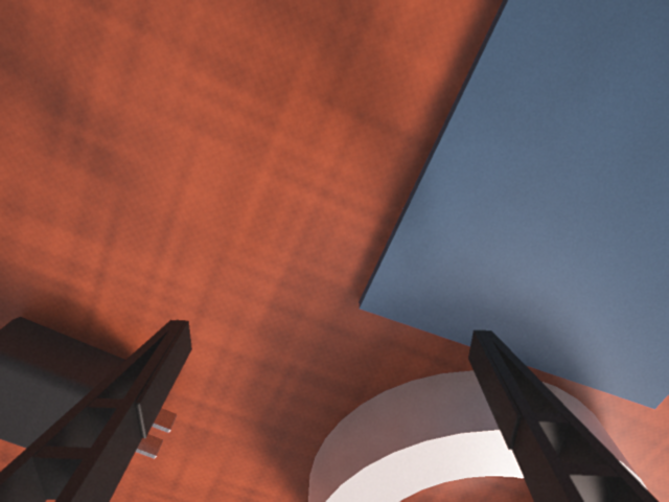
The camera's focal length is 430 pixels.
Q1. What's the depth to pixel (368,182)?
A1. About 113 mm.

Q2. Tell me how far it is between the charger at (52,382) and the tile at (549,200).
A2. About 140 mm.

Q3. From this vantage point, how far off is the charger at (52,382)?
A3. About 118 mm.

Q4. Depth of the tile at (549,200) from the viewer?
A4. About 111 mm.

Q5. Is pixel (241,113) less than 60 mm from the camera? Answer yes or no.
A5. No.

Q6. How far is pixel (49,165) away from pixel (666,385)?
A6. About 189 mm.

